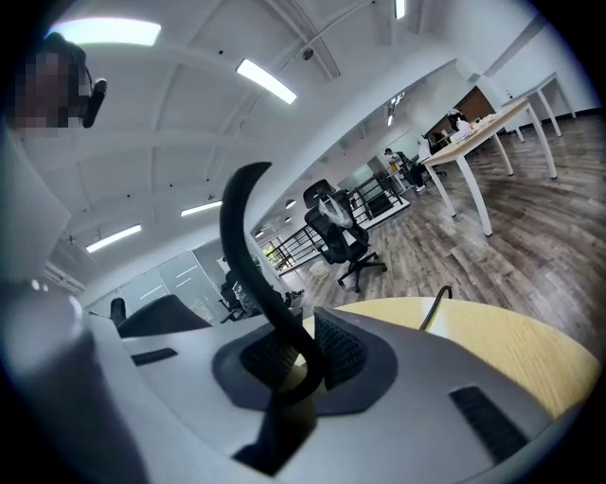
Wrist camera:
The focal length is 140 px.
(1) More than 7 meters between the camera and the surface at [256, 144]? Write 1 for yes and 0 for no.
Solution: 0
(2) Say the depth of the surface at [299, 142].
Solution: 3.25 meters
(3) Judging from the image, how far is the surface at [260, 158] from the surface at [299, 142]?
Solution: 1.31 meters
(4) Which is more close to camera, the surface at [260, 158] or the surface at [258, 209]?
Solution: the surface at [260, 158]
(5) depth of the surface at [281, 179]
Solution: 3.89 meters
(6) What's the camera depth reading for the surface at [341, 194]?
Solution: 1.42 meters
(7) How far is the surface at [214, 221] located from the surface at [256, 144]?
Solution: 2.90 meters
